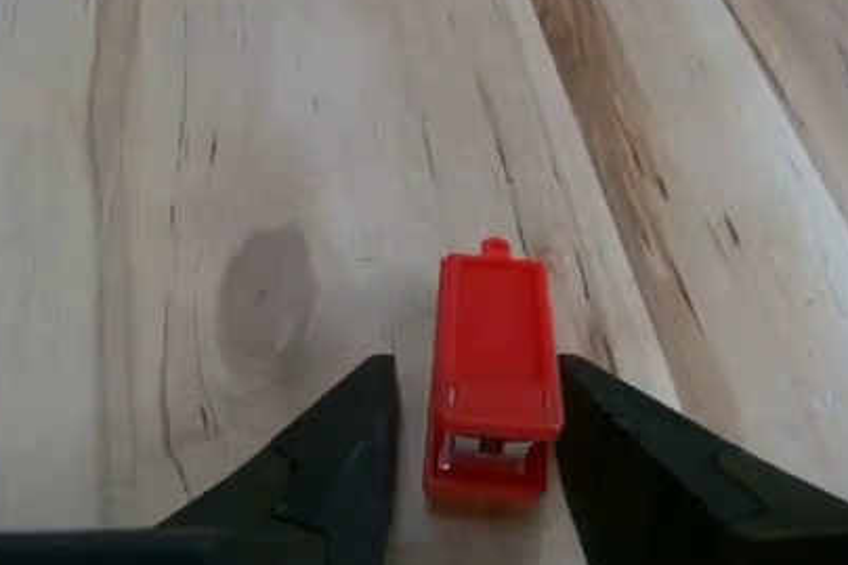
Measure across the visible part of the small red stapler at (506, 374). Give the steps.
Physical span ≈ 1.7 cm
Opposite edges: (433, 369), (559, 379)
Span in the image = √((559 − 433)² + (379 − 369)²) = 126 px
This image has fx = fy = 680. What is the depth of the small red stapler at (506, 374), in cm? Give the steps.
Depth = focal length × physical span ÷ span in the image = 680 × 1.7 ÷ 126 = 9.2 cm
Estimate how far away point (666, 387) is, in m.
0.113
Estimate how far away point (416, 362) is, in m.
0.114
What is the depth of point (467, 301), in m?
0.100
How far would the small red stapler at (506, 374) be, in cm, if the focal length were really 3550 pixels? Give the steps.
Depth = focal length × physical span ÷ span in the image = 3550 × 1.7 ÷ 126 = 47.9 cm
